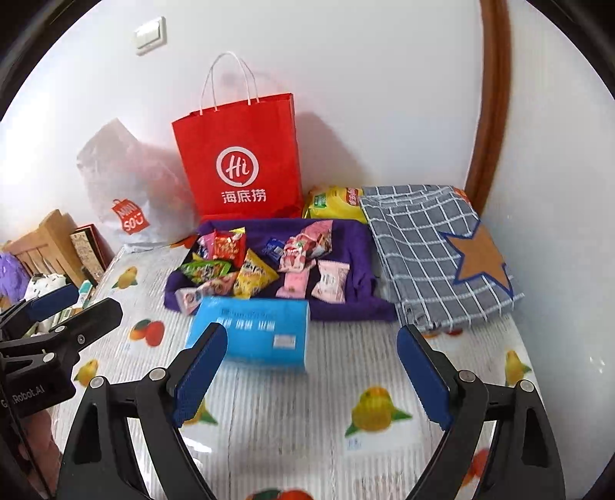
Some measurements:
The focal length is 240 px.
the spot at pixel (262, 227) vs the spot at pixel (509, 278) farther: The spot at pixel (262, 227)
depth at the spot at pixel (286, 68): 36.6 centimeters
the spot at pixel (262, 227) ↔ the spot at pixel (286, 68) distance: 34.9 centimeters
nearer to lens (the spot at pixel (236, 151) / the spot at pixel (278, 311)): The spot at pixel (278, 311)
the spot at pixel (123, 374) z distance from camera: 26.4 centimeters
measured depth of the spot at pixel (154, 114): 39.3 centimeters
